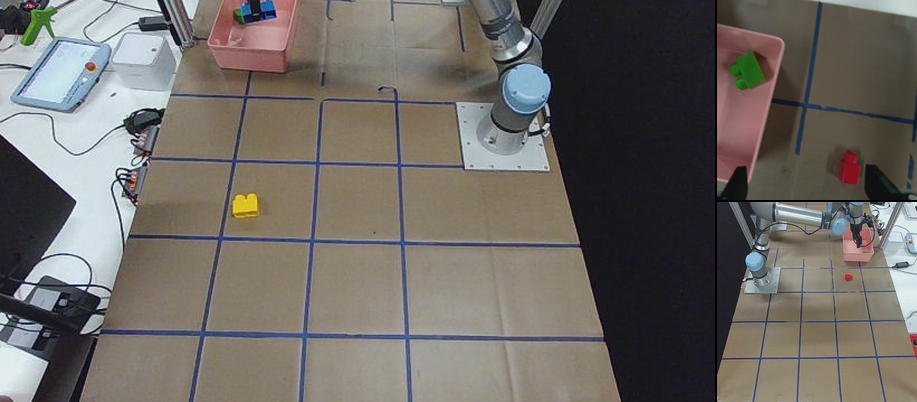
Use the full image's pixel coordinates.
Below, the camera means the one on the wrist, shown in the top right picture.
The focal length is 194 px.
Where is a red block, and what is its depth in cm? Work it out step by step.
Pixel: (849, 168)
Edges: (848, 183), (852, 152)
Size in the image = √((852 − 848)² + (183 − 152)²) = 31 px
True size ≈ 5.9 cm
Depth = focal length × true size ÷ size in the image = 194 × 5.9 ÷ 31 = 36.9 cm
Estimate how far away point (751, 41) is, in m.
0.35
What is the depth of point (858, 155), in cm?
39.7
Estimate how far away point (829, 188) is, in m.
0.39
